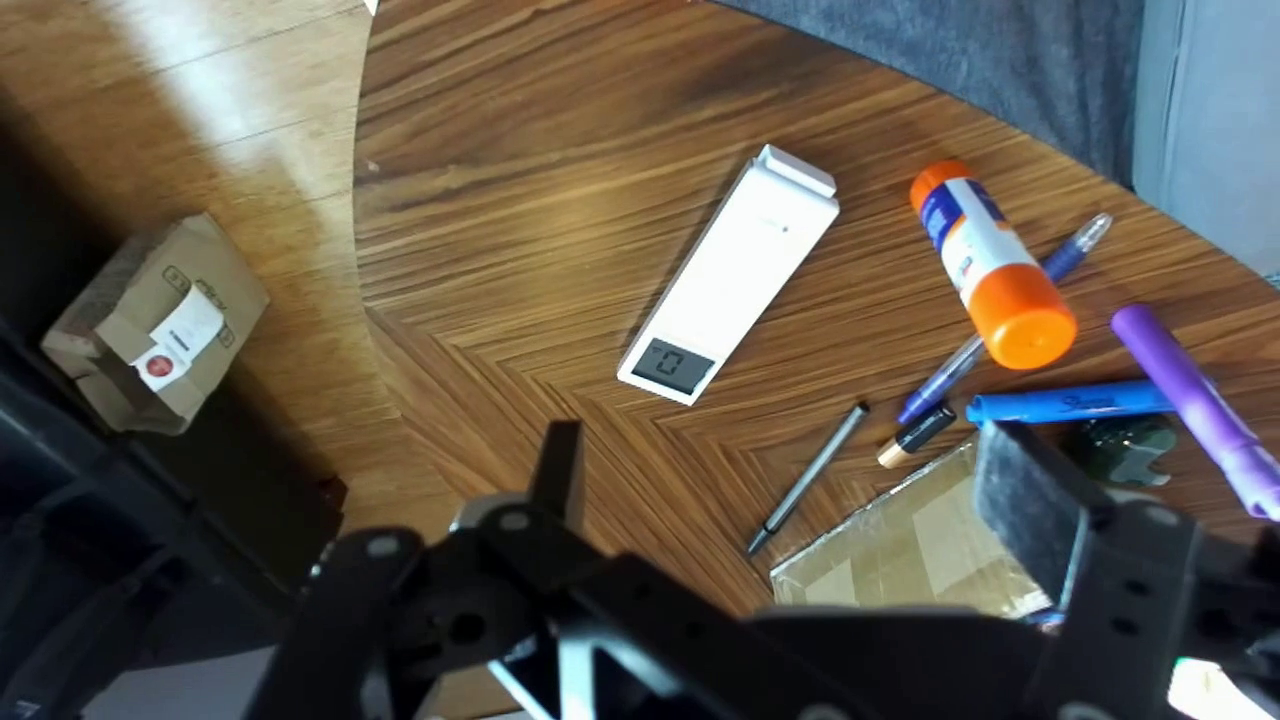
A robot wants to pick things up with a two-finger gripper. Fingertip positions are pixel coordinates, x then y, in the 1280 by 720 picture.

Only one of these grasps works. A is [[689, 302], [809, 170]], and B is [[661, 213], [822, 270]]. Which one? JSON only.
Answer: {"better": "B", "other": "too_narrow"}

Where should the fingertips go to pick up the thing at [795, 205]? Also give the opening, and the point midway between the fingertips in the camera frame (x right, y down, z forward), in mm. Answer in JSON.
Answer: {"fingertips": [[655, 254], [775, 307]], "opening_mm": 65, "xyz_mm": [34, -39, 344]}

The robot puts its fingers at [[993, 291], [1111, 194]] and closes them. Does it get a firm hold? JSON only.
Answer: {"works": false, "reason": "finger_hits_object"}

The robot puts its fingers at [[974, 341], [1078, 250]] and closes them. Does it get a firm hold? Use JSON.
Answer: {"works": true}

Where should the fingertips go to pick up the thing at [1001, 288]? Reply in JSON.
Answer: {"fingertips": [[936, 319], [1070, 246]]}

